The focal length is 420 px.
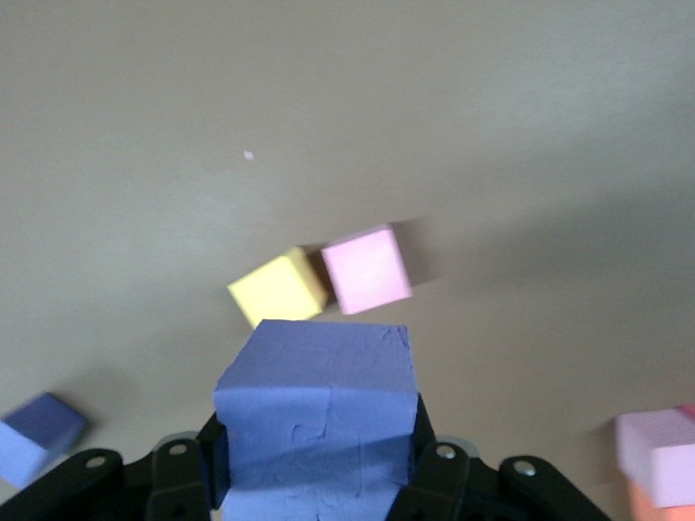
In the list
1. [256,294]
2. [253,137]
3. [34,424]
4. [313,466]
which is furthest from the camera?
[34,424]

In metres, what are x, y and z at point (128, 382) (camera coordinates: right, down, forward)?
(-0.253, 0.134, 0.476)

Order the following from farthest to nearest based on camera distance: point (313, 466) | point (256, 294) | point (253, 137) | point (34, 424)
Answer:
1. point (34, 424)
2. point (253, 137)
3. point (256, 294)
4. point (313, 466)

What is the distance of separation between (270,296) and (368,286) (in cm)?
8.8

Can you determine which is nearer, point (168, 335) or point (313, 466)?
point (313, 466)

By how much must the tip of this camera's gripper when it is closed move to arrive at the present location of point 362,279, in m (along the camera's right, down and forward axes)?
(0.020, -0.049, 0.210)

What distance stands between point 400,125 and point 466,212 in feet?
0.349

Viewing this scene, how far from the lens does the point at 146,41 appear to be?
40.9 centimetres

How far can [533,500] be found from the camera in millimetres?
93

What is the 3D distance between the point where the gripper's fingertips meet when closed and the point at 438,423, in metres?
0.329

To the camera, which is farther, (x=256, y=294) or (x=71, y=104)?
(x=71, y=104)

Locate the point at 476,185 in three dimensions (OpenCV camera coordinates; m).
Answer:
(0.122, -0.078, 0.409)

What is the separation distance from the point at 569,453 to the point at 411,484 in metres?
0.449

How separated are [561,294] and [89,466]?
422mm

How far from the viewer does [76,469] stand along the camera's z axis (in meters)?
0.102

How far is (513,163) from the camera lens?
0.403 m

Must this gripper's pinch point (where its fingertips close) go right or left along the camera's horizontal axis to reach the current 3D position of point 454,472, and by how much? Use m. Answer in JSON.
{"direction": "right", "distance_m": 0.036}

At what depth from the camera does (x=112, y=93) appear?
0.421 m

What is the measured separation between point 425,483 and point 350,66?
0.386 m

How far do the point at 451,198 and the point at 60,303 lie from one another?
44.0 centimetres

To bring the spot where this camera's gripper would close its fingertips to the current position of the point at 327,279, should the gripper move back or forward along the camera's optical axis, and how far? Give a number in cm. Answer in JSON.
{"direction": "forward", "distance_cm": 27.2}

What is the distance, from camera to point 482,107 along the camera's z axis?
396 mm

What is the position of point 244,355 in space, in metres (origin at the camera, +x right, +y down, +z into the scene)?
(-0.037, 0.032, 0.147)

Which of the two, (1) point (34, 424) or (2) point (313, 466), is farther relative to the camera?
(1) point (34, 424)

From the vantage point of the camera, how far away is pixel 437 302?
43.3 centimetres

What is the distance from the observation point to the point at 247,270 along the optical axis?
442mm

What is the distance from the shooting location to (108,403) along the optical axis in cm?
48.3
